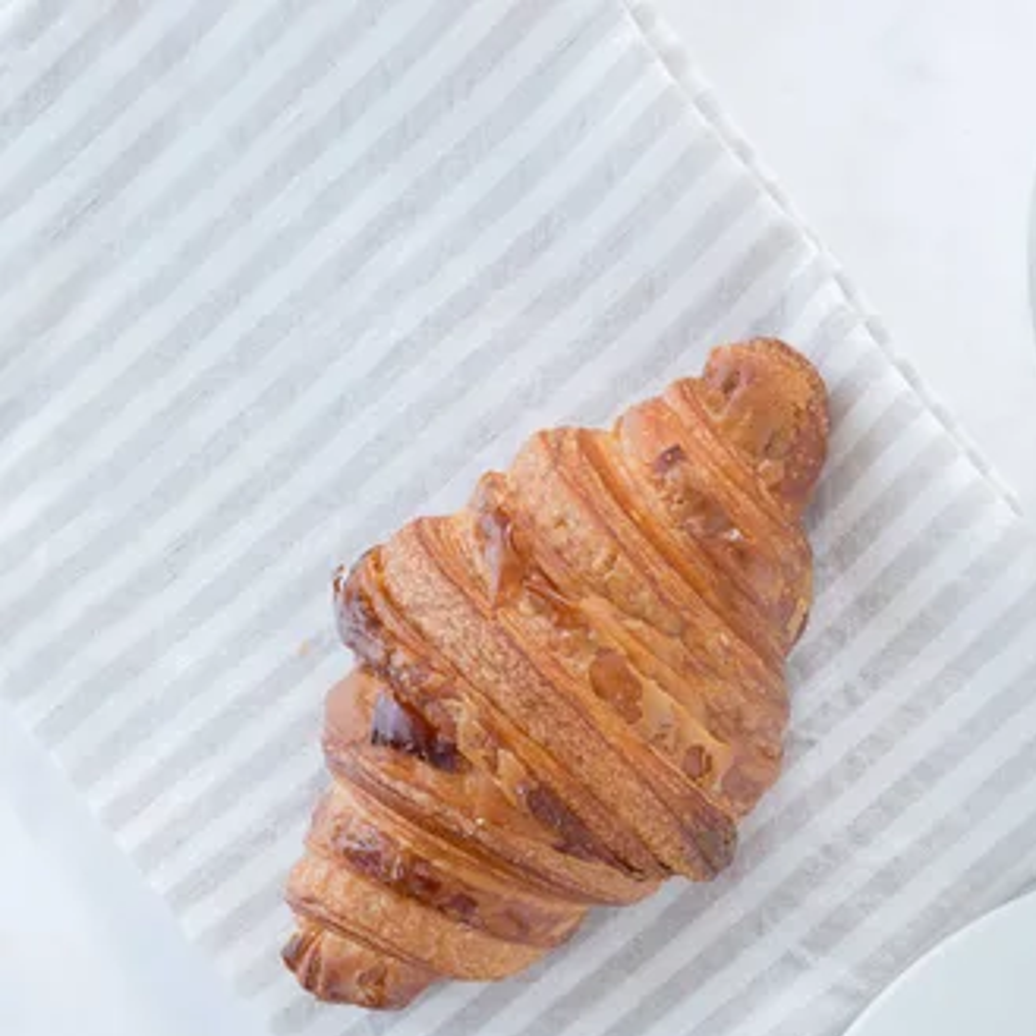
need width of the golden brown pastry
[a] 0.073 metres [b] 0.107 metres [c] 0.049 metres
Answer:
a
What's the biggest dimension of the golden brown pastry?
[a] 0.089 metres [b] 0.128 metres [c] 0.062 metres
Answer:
b
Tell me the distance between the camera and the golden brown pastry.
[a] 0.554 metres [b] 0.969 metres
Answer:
a
